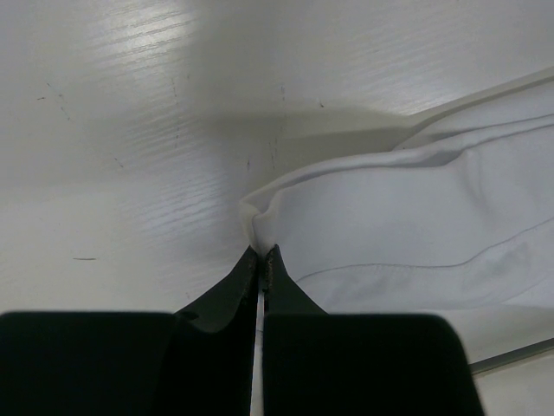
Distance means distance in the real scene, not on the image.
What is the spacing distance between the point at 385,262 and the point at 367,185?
6.3 cm

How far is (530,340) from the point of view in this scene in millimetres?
325

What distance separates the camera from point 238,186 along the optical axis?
199 mm

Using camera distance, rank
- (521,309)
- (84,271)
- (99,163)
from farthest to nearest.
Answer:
(521,309) → (84,271) → (99,163)

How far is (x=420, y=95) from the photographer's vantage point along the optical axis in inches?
7.41

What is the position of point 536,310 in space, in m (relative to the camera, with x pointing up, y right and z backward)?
(-0.089, 0.233, -0.303)

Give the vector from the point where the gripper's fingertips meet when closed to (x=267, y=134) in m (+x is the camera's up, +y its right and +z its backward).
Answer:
(0.059, 0.001, -0.037)

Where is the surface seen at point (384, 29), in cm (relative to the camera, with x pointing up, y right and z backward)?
(9.1, 5.4, -16.9)

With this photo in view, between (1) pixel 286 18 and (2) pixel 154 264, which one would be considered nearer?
(1) pixel 286 18

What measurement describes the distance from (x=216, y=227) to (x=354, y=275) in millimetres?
102

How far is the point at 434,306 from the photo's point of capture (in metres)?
0.261

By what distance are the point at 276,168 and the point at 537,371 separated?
0.357 metres

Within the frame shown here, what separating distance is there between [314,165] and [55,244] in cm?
16.0

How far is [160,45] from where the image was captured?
0.158 metres

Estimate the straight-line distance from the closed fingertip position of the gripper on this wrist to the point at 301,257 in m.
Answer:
0.083

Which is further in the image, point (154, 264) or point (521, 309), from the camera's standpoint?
point (521, 309)

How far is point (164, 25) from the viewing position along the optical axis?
0.154 metres

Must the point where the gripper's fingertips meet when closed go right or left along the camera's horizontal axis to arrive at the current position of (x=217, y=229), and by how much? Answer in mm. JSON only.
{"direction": "left", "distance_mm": 31}

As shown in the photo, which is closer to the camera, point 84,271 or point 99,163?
point 99,163

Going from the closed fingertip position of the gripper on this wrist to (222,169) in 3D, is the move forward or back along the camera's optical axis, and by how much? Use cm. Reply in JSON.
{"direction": "forward", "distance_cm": 4.3}

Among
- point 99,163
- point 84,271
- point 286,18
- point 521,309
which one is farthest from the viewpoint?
point 521,309

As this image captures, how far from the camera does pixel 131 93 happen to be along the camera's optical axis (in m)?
0.166

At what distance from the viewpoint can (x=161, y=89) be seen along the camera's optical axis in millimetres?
167

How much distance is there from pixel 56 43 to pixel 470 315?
13.51 inches

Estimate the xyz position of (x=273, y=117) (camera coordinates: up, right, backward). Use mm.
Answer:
(50, -2, -183)

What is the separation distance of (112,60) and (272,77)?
0.076 metres

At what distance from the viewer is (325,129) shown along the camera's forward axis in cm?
19.0
